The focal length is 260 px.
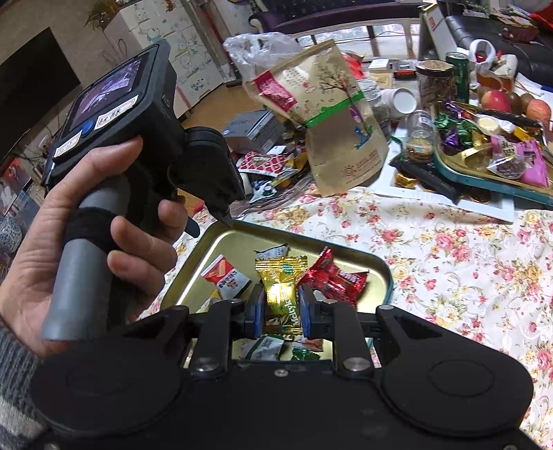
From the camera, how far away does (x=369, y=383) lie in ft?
0.164

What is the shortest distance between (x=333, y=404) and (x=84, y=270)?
0.104 m

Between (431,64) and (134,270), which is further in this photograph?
(431,64)

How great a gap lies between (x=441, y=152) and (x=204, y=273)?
40.1cm

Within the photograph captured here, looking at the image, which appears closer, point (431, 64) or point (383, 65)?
point (431, 64)

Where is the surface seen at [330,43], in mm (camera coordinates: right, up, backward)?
(78, 302, -342)

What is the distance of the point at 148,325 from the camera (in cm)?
7.1

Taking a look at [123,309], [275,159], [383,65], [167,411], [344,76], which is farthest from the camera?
[383,65]

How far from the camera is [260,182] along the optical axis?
447mm

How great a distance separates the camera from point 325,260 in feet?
1.015

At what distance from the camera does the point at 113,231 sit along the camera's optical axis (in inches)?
3.79

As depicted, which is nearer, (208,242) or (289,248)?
(289,248)

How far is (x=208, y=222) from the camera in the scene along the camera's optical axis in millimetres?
457

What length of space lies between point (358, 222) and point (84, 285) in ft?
1.122

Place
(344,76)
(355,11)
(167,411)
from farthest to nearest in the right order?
(355,11), (344,76), (167,411)

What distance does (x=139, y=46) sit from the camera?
1471mm

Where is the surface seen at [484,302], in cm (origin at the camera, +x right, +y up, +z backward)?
(24.0, -8.8, -22.8)

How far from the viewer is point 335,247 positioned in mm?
326

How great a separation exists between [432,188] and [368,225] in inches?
4.72

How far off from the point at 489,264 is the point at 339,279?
0.673ft

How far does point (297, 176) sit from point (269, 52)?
0.225 metres

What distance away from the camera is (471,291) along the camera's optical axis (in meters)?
0.244

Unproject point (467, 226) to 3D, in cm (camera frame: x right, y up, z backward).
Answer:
(25.8, 0.2, -29.4)
